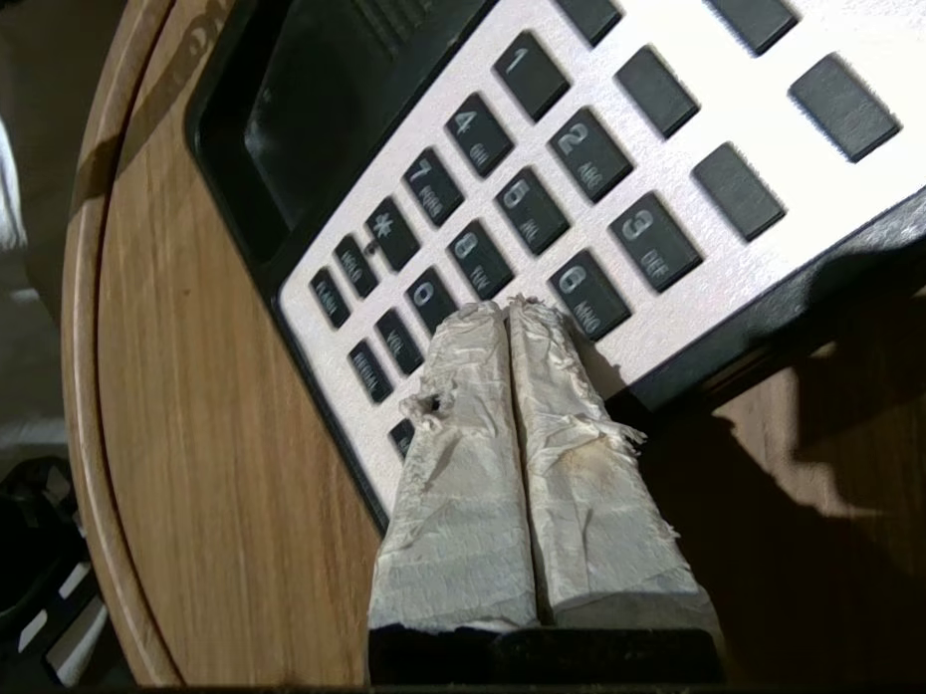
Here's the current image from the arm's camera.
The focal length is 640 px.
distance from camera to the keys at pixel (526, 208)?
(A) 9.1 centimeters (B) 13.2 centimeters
B
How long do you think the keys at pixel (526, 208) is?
1.6 centimeters
